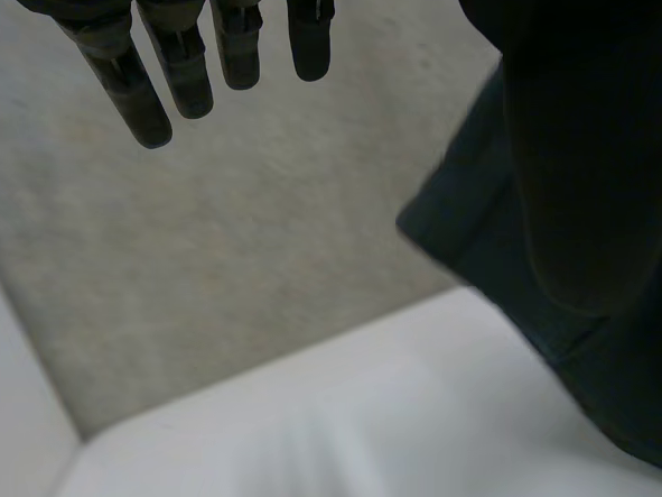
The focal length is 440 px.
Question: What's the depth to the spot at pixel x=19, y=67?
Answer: Maybe 22.1in.

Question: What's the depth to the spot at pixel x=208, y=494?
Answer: Maybe 17.6in.

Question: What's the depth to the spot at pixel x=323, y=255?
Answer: Maybe 26.9in.

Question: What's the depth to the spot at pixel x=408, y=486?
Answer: Maybe 15.2in.

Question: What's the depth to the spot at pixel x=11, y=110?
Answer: Maybe 22.4in.

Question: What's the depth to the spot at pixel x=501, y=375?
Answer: Maybe 19.3in.

